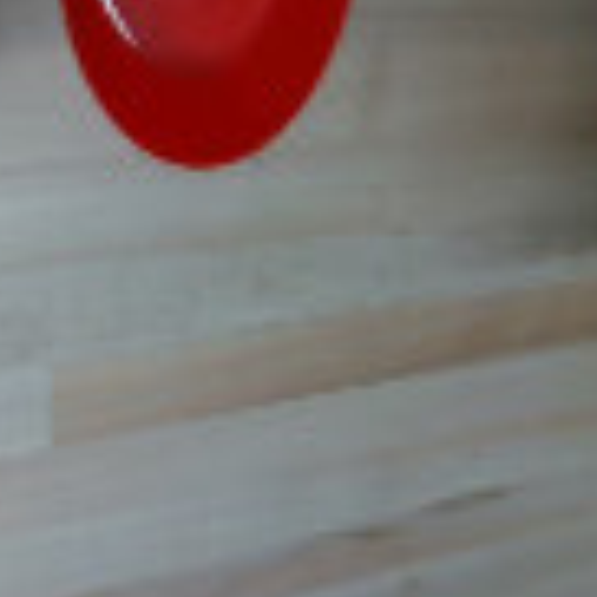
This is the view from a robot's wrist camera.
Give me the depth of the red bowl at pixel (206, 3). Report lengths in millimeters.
347 millimeters
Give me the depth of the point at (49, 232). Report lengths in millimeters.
350 millimeters
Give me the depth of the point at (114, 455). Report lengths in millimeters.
399 millimeters
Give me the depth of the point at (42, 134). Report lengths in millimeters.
335 millimeters
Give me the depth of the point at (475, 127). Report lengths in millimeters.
422 millimeters
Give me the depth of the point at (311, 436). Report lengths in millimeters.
446 millimeters
